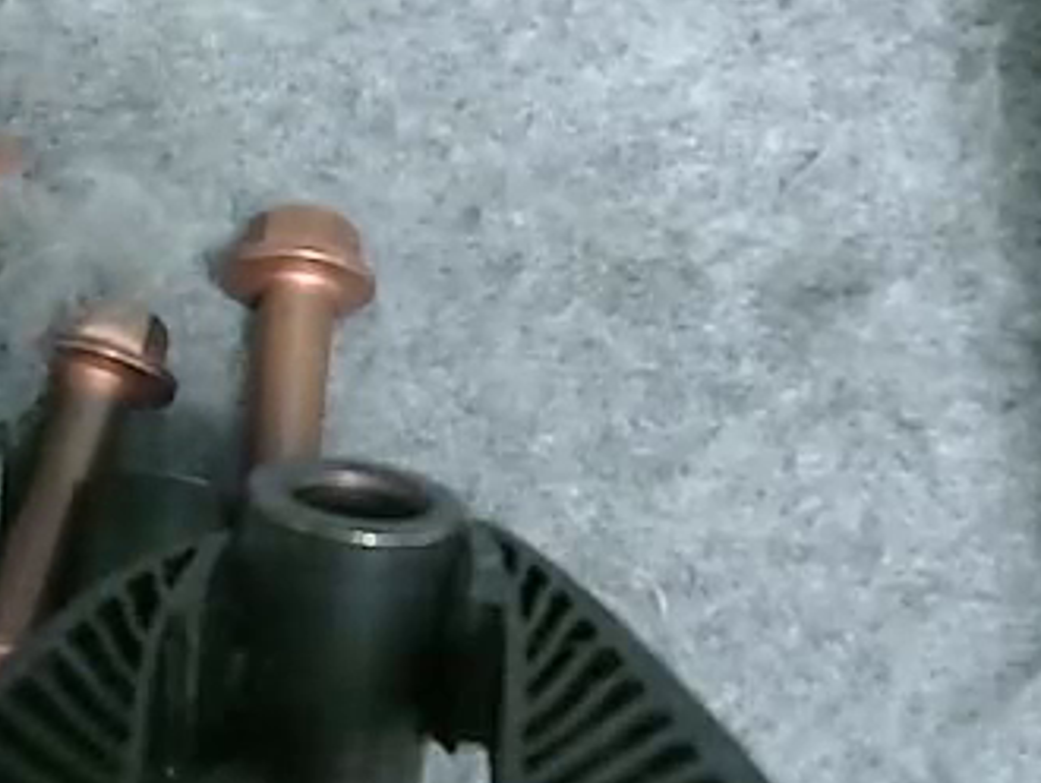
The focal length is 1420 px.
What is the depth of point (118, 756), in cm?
9.6
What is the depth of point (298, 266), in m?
0.177
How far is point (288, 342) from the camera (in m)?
0.174
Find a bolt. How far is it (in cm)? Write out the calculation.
Position in the image: (294, 266)
Opposite edges: (286, 206), (321, 430)
Span in pixels = sqrt((321 - 286)^2 + (430 - 206)^2) = 227 px
Physical span: about 3.0 cm
Distance = focal length * physical span / span in pixels = 1420 * 3.0 / 227 = 18.8 cm
